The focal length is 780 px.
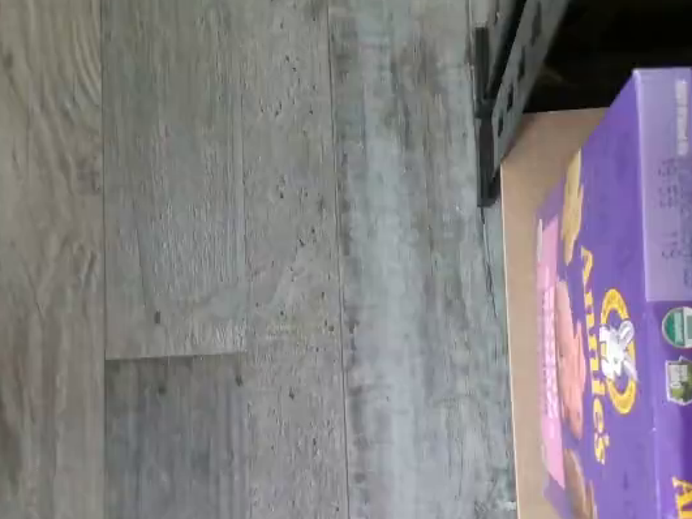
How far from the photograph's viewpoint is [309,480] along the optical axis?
1.476ft

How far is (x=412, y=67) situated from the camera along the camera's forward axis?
48.3 cm

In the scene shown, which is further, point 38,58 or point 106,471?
point 38,58

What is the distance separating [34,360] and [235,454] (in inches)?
5.23

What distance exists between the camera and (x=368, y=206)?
0.470 meters

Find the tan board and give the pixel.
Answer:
(529, 352)

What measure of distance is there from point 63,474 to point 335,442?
6.33 inches

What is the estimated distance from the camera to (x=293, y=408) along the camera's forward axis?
456 millimetres

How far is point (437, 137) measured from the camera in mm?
474

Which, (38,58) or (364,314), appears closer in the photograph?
(364,314)

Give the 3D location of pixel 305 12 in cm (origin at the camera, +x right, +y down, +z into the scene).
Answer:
(-2.5, -15.2, 49.3)

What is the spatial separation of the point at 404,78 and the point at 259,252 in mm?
137

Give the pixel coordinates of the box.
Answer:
(662,337)

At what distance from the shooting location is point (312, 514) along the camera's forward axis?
44.7 cm

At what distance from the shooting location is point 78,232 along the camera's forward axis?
481mm

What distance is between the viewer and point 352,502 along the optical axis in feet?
1.465

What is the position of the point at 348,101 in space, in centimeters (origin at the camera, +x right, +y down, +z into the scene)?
(0.2, -9.6, 48.1)

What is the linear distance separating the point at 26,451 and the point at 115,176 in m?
0.171
